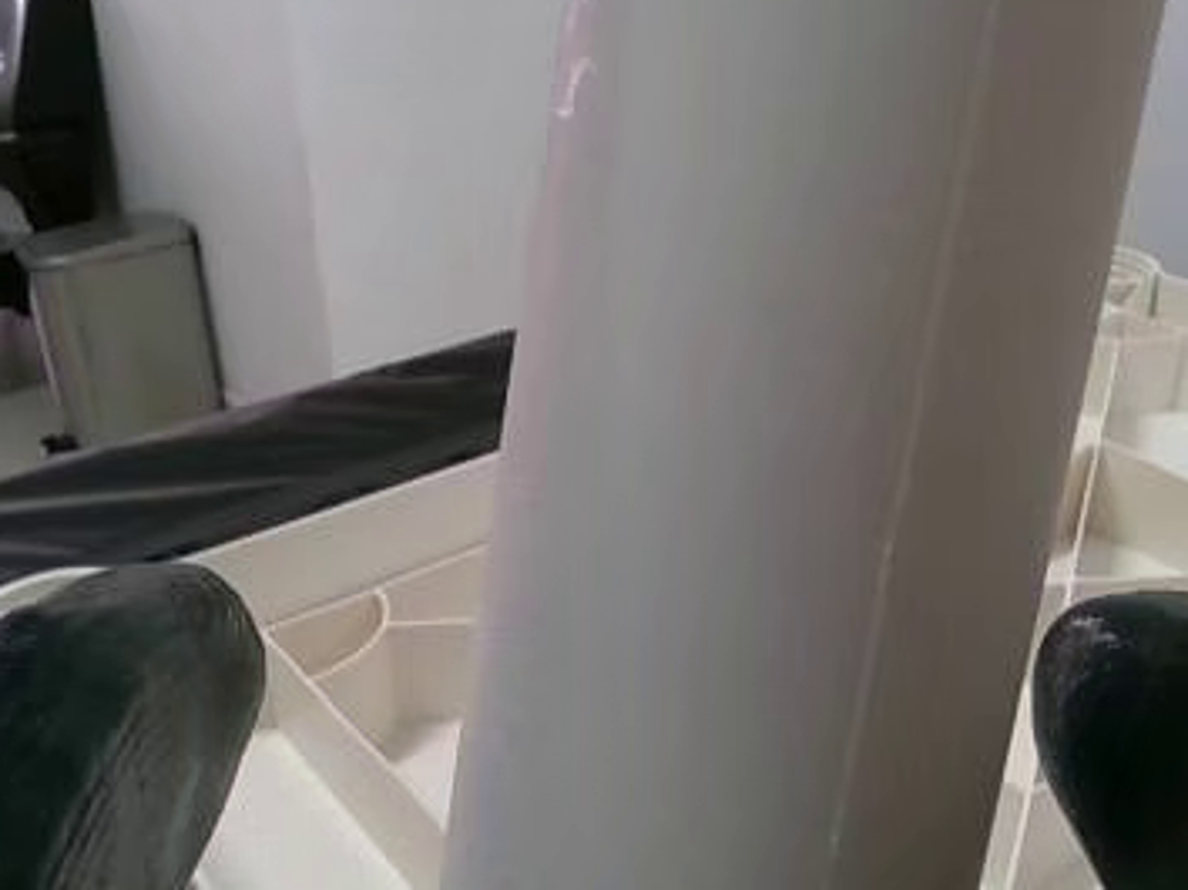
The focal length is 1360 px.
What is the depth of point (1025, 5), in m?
0.08
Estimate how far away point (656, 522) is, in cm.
8.3
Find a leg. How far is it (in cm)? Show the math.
Position in the image: (783, 579)
Edges: (498, 497), (1046, 575)
Size in pixels = √((1046 − 498)² + (575 − 497)²) = 554 px
Real size ≈ 3.6 cm
Distance from the camera = focal length × real size / size in pixels = 1360 × 3.6 / 554 = 8.8 cm
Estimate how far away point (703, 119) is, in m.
0.08
